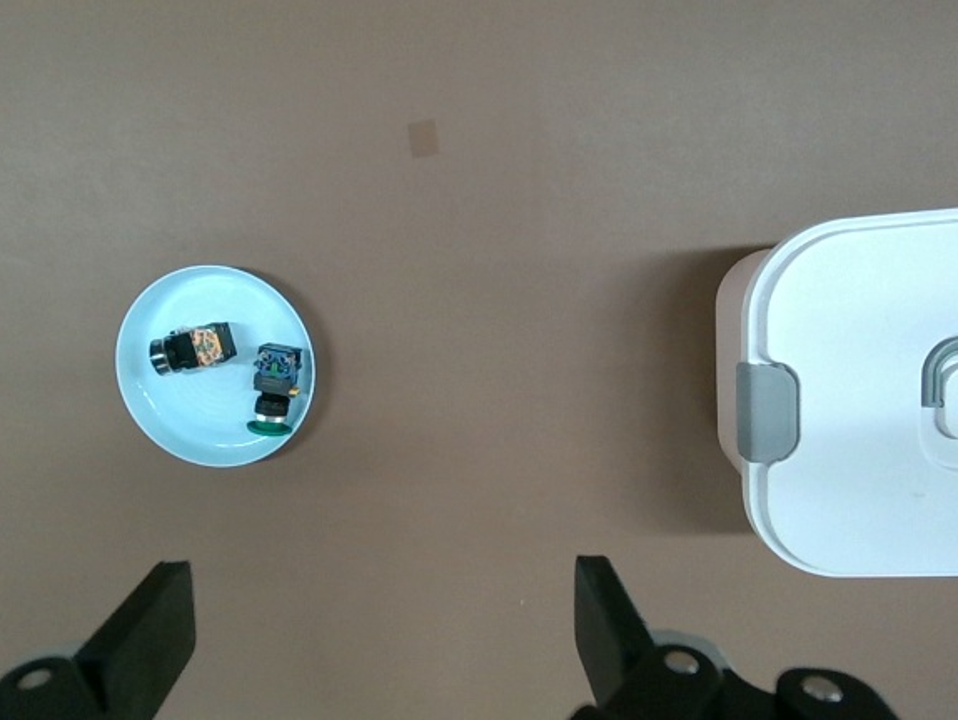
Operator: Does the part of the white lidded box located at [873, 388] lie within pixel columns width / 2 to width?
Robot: yes
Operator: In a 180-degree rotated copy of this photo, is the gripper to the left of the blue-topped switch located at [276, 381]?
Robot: yes
